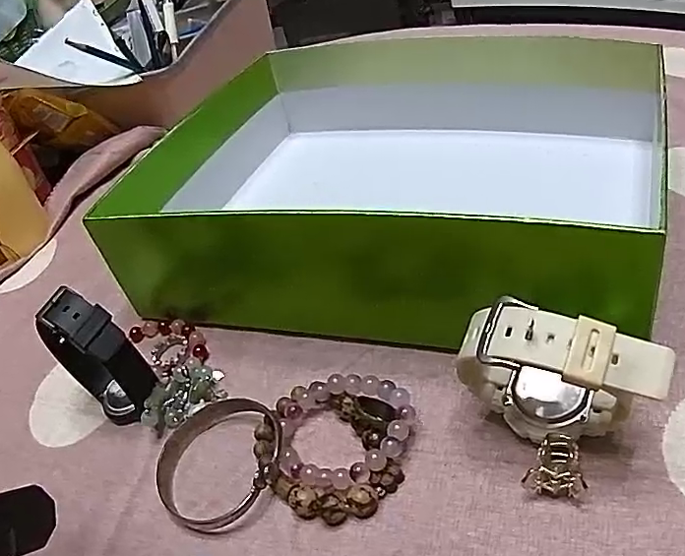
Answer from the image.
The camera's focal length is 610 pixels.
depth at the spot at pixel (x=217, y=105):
391 mm
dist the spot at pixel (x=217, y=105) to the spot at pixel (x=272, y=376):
201 mm
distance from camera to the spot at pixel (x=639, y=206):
308 mm
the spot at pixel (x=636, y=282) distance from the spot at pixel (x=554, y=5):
1792 mm
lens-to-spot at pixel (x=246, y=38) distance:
595 mm
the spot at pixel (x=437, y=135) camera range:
414 mm
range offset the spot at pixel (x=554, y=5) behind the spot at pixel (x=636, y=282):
1482 mm
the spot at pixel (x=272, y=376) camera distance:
282 mm
